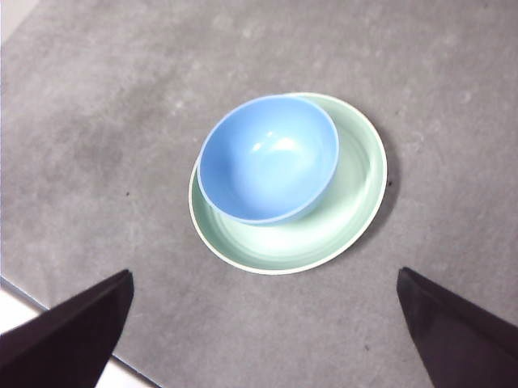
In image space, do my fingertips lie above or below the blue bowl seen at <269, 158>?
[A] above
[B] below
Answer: [B]
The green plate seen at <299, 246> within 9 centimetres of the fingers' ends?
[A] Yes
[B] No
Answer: [B]
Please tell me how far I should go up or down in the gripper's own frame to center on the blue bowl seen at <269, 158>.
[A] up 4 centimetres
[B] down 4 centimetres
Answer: [B]
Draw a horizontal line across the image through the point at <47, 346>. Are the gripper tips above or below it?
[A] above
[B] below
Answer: [A]
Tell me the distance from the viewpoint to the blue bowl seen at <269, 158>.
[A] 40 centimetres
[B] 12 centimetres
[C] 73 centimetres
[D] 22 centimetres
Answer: [A]
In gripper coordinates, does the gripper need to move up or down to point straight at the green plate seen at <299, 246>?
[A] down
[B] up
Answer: [A]
